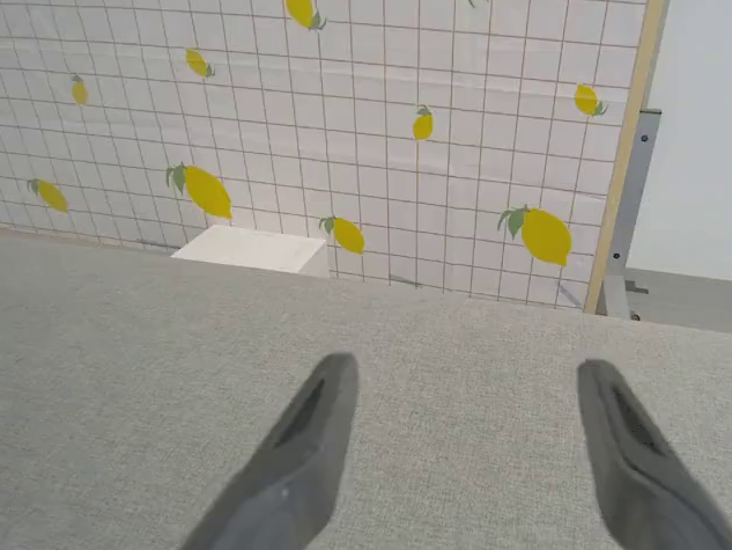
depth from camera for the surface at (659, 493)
The depth is 7.1 cm.
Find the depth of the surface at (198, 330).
40.2 cm from the camera.
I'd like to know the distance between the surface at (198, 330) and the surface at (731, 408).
Best guess: 35.0 cm.
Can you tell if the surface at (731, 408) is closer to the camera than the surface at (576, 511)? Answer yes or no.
no
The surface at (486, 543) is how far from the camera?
Its depth is about 24.0 cm.
